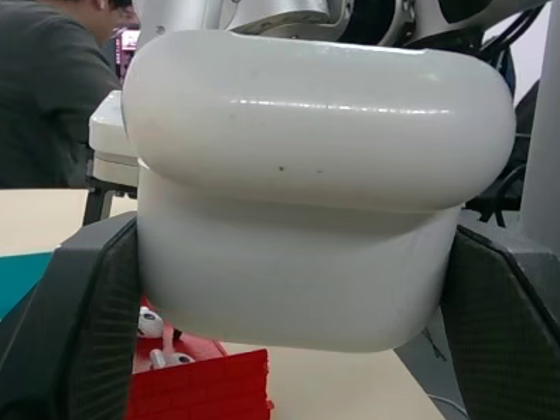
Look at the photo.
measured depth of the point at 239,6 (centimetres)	28.7
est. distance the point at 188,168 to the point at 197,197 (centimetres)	0.8
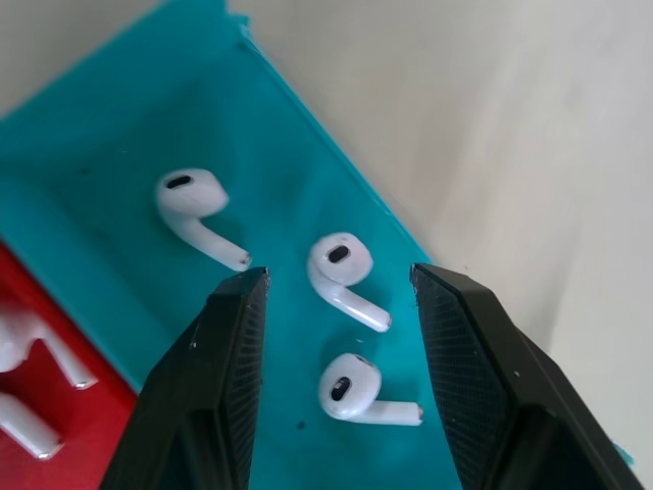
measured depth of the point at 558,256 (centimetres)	13.7
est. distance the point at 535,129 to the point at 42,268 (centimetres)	15.1
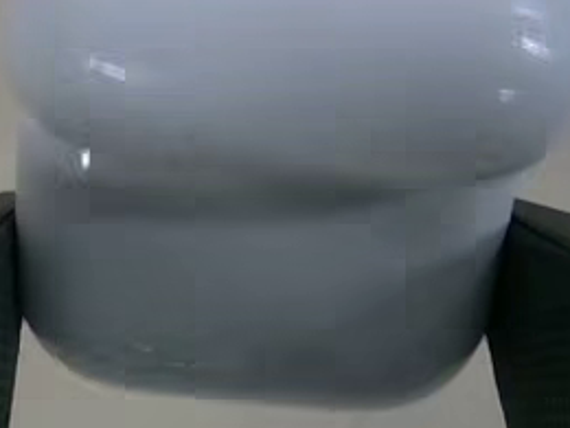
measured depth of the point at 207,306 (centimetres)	8.4
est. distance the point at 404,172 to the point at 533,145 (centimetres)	1.1
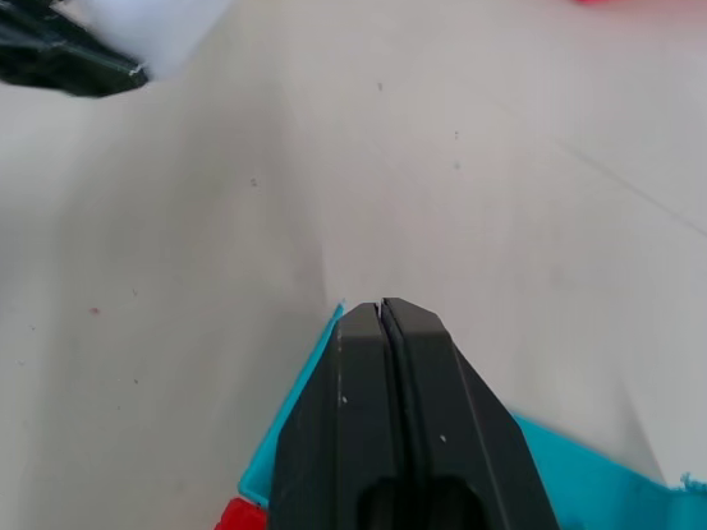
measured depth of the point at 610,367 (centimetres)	22.2
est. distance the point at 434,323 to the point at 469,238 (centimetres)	17.8
